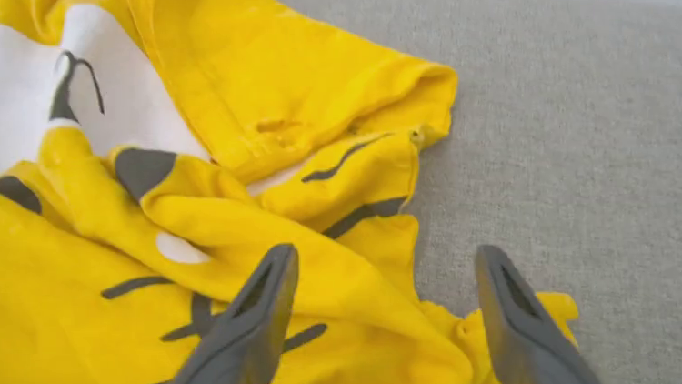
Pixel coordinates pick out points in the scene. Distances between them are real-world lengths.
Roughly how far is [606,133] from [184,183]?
0.623ft

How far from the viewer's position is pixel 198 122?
207 mm

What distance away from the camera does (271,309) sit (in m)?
0.086

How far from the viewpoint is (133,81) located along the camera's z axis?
0.217 meters

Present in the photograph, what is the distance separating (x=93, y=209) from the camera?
0.158 meters

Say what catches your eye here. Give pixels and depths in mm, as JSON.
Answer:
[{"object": "garment", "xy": [83, 237], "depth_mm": 161}]

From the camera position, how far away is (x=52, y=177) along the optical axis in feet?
0.552

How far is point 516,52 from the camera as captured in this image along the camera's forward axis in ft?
0.802

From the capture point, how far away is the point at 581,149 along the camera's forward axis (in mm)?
202

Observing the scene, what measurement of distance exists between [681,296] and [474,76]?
139 mm

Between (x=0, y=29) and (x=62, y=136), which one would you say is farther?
(x=0, y=29)

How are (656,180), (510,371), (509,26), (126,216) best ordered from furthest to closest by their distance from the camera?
(509,26), (656,180), (126,216), (510,371)

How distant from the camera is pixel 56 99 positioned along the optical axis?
0.608 feet

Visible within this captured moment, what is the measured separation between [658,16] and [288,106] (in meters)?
0.242

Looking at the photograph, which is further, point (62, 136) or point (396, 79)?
point (396, 79)

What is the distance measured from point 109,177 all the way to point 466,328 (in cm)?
13.6

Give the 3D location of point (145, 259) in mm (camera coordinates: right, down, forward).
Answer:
(-62, 22, 152)

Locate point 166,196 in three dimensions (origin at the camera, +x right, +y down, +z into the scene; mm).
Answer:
(-58, 1, 157)
